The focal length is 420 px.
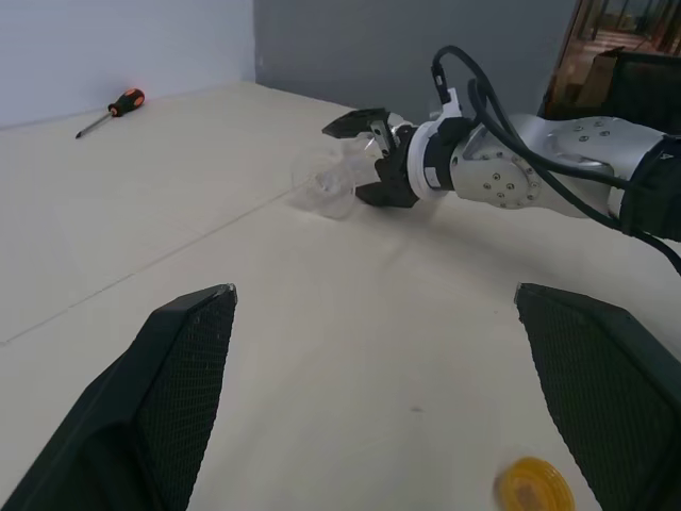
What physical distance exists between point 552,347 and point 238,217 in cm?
36.6

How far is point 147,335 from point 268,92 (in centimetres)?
86.5

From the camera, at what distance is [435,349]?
0.289 metres

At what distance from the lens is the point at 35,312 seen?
11.36 inches

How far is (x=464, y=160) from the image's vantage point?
0.321m

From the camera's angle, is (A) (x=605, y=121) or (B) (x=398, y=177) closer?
(A) (x=605, y=121)

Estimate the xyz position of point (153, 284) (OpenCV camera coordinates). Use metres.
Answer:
(-0.148, 0.022, 0.324)

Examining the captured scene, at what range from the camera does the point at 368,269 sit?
359mm

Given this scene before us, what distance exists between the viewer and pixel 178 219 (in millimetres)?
406

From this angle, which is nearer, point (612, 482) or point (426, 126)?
point (612, 482)

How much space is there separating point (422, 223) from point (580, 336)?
360 mm

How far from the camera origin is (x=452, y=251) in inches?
15.42

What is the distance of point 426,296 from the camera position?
1.098 ft

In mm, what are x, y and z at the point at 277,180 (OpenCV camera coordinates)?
(-78, -90, 492)

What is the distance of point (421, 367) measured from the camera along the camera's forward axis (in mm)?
274

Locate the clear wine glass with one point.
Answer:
(322, 183)

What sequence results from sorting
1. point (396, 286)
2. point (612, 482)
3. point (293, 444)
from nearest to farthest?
1. point (612, 482)
2. point (293, 444)
3. point (396, 286)

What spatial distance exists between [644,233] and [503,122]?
11.3 centimetres
